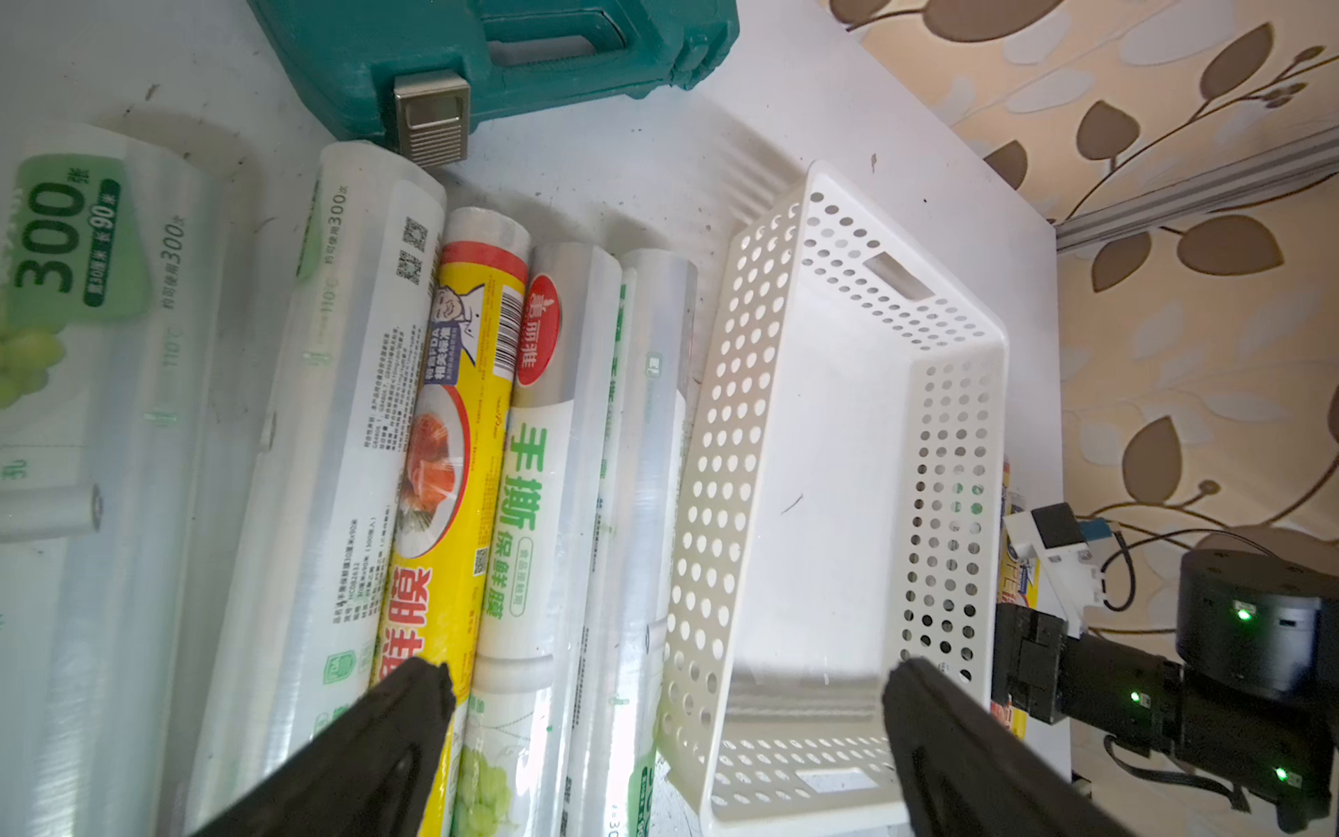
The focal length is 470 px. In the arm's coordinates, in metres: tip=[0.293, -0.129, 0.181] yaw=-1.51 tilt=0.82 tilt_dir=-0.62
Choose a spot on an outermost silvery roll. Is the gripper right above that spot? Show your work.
Outermost silvery roll: at (309, 577)
Spot straight below the gripper: (496, 573)
Gap right in the picture ≈ -0.067 m
Gap up in the picture ≈ 0.007 m
Picture right, in the arm's axes = (cos(yaw), sin(yaw)) = (cos(-1.51), sin(-1.51)) = (0.061, -0.998)
Picture up, in the arm's axes = (-sin(yaw), cos(yaw)) = (0.998, 0.061)
Move = gap right · picture right + gap up · picture up = -0.067 · (0.061, -0.998) + 0.007 · (0.998, 0.061) = (0.003, 0.067) m
Goal = tip + move = (0.293, -0.129) + (0.003, 0.067) = (0.296, -0.062) m
Distance to move = √(0.003² + 0.067²) = 0.067 m
Lined up (within 0.02 m)? 0.067 ≥ 0.02, so no
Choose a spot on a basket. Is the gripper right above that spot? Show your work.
Basket: at (839, 530)
Spot straight below the gripper: (496, 573)
Gap right in the picture ≈ 0.275 m
Gap up in the picture ≈ 0.001 m
Picture right, in the arm's axes = (cos(yaw), sin(yaw)) = (cos(-1.51), sin(-1.51)) = (0.061, -0.998)
Picture up, in the arm's axes = (-sin(yaw), cos(yaw)) = (0.998, 0.061)
Move = gap right · picture right + gap up · picture up = 0.275 · (0.061, -0.998) + 0.001 · (0.998, 0.061) = (0.018, -0.274) m
Goal = tip + move = (0.293, -0.129) + (0.018, -0.274) = (0.311, -0.403) m
Distance to move = √(0.018² + (-0.274)²) = 0.275 m
Lined up (within 0.02 m)? 0.275 ≥ 0.02, so no
